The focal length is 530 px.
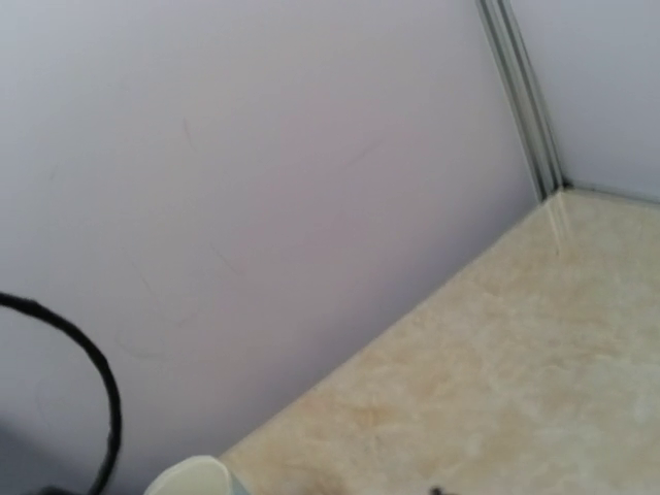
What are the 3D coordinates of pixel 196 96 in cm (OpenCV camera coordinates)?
(-12.4, -14.7, 49.1)

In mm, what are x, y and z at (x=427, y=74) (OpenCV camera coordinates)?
(122, -206, 602)

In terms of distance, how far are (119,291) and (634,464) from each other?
473 mm

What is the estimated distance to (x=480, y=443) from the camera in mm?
410

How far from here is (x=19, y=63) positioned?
16.23 inches

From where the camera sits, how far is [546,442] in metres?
0.380

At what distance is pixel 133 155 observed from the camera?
47.8 centimetres

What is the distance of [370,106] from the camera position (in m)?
0.578

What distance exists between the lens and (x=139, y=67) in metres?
0.461

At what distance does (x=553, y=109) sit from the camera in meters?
0.650

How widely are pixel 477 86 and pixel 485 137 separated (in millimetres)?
68

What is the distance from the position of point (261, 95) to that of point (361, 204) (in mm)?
170

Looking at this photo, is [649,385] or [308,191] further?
[308,191]

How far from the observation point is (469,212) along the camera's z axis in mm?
679

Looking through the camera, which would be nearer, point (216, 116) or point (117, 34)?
point (117, 34)

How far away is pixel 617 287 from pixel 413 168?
10.57 inches

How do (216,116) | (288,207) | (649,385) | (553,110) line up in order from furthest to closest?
(553,110)
(288,207)
(216,116)
(649,385)

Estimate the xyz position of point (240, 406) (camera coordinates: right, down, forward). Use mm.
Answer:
(-97, 184, 591)

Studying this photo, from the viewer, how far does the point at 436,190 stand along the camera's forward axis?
64.6 centimetres

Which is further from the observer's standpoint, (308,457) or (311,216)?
(311,216)

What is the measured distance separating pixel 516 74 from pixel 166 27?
0.433 metres

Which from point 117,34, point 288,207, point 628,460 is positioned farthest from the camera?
point 288,207

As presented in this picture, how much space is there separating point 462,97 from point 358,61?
0.154 m
